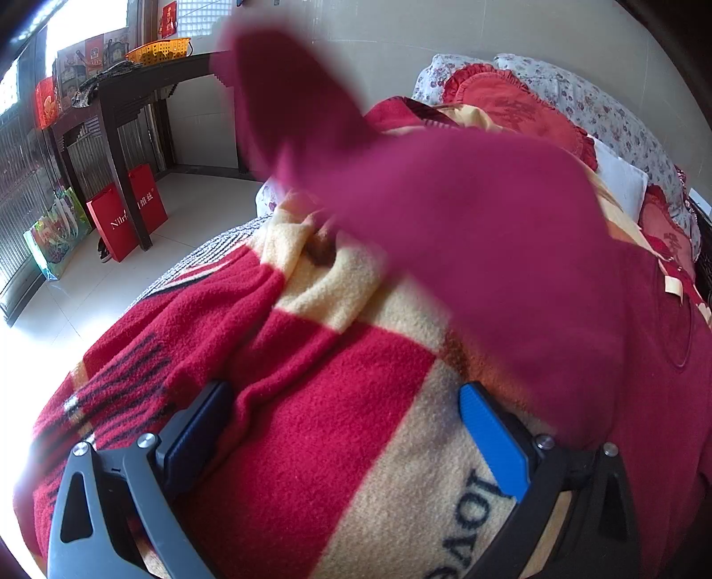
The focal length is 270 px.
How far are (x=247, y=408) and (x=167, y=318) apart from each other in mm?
61

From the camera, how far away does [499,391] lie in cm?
9.9

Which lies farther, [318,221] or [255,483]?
[318,221]

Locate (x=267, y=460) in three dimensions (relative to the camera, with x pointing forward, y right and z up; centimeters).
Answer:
(7.8, -2.6, -5.2)

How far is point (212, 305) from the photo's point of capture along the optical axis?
118 millimetres

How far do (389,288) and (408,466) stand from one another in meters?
0.076

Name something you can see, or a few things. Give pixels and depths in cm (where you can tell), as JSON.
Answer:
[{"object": "magenta garment", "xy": [512, 249]}, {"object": "blanket", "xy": [337, 400], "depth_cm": 9.2}]

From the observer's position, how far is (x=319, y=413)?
0.090 meters

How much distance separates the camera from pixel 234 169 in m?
1.456

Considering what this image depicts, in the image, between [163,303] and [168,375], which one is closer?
[168,375]

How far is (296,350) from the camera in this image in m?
0.105

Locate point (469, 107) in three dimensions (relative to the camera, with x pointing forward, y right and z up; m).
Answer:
(0.327, 0.207, 0.326)

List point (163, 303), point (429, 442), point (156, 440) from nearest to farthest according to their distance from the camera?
point (156, 440)
point (429, 442)
point (163, 303)

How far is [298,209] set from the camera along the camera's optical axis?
0.573 feet

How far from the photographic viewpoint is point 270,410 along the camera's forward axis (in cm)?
9.3

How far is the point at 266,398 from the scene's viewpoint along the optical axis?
3.76 inches

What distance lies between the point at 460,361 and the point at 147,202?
1373 millimetres

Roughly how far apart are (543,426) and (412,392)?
0.229 feet
